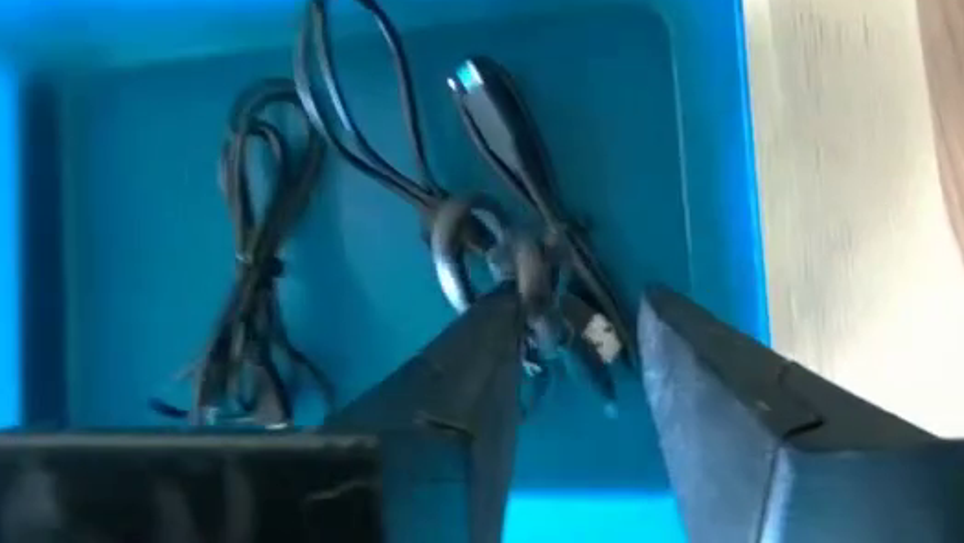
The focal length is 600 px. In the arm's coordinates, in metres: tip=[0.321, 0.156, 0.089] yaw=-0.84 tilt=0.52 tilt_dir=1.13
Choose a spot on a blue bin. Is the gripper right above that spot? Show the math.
Blue bin: at (122, 2)
Going straight down, the gripper lands at: (623, 310)
Gap right in the image ≈ -0.150 m
Gap up in the image ≈ 0.095 m
Image right, in the arm's axes = (cos(yaw), sin(yaw)) = (cos(-0.84), sin(-0.84)) = (0.667, -0.745)
Image up, in the arm's axes = (-sin(yaw), cos(yaw)) = (0.745, 0.667)
Move = gap right × image right + gap up × image up = -0.150 × (0.667, -0.745) + 0.095 × (0.745, 0.667) = (-0.029, 0.175) m
Target = tip + move = (0.321, 0.156) + (-0.029, 0.175) = (0.292, 0.331) m
Length of the move = √((-0.029)² + 0.175²) = 0.177 m
Lined up (within 0.02 m)? 0.177 ≥ 0.02, so no
